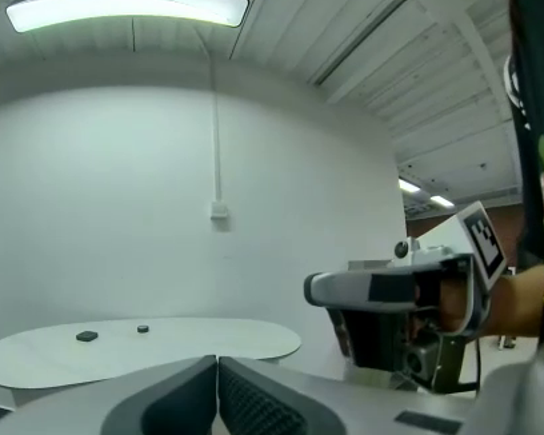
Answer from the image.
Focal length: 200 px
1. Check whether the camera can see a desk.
Yes
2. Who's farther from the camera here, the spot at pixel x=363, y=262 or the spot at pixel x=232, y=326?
spot at pixel x=363, y=262
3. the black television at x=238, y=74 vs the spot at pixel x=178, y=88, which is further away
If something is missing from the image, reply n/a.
n/a
